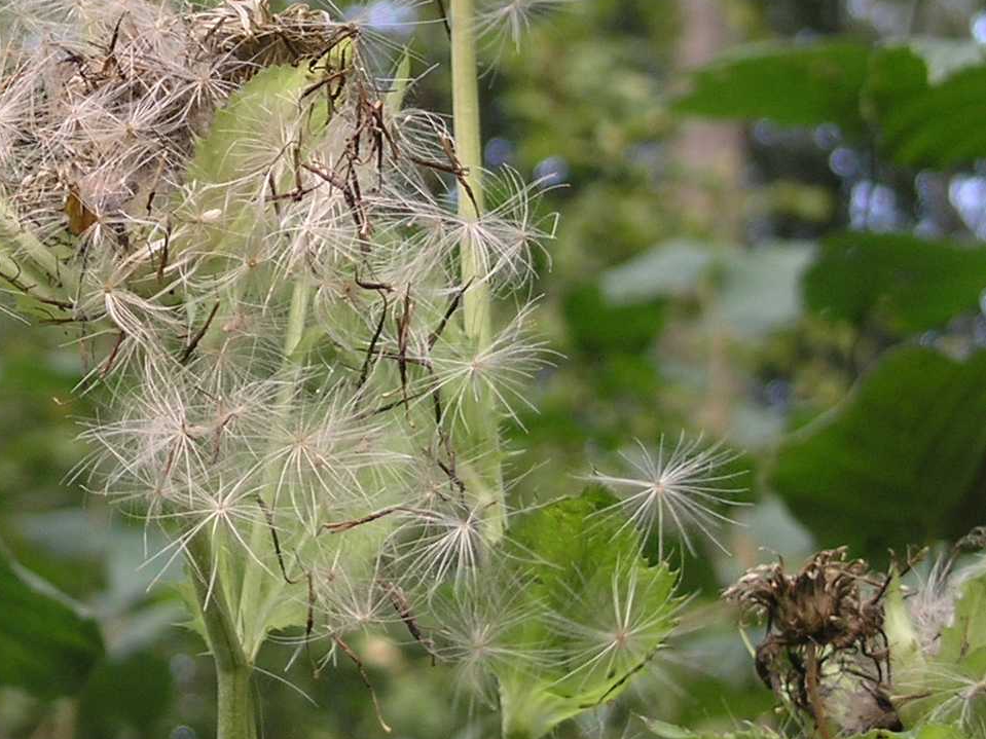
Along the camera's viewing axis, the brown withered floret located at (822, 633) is 0.37 m out.
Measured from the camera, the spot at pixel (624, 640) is 0.37 m away.
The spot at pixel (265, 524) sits 0.37 m from the camera.
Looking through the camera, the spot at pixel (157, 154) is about 0.36 m away.
